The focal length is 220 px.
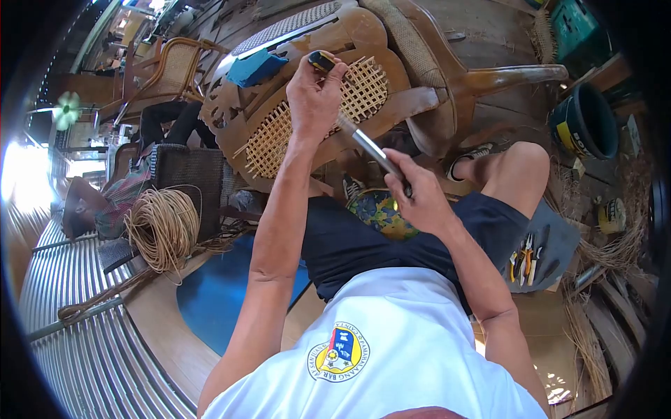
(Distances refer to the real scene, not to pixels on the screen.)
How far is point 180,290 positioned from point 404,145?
43.97 inches

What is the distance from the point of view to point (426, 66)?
31.7cm

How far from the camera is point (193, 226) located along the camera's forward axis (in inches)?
23.49

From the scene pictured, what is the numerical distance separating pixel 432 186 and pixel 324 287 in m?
0.322

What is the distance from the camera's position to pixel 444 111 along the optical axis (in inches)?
14.69

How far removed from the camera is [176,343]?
47.6cm

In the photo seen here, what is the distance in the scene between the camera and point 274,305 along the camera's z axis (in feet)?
0.898

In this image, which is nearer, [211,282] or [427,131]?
[427,131]

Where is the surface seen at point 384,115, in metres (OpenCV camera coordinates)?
(0.097, -0.214, 0.391)

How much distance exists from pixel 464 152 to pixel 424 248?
464 millimetres

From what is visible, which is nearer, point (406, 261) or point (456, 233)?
point (456, 233)

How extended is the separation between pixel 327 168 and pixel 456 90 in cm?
68.6

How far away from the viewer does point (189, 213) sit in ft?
1.927

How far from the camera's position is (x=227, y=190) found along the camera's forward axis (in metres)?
1.193

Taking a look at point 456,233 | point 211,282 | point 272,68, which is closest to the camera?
point 456,233

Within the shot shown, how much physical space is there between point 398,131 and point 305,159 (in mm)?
662

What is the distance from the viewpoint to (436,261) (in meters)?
0.410

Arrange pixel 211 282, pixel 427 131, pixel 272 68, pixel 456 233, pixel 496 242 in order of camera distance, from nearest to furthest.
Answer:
pixel 456 233 < pixel 496 242 < pixel 272 68 < pixel 427 131 < pixel 211 282

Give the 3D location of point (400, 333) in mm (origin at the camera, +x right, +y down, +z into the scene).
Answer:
(81, 142, 235)

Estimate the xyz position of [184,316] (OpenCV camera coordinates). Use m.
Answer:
(-0.576, 0.366, 0.604)

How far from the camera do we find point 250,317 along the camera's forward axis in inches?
9.57

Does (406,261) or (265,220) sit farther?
(406,261)

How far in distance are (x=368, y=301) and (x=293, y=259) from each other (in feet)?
0.443
